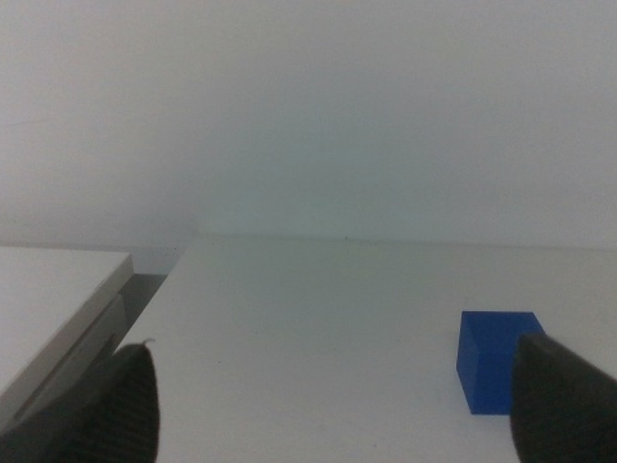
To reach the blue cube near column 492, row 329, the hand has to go right.
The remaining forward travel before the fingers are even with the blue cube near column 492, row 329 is 25.1 cm.
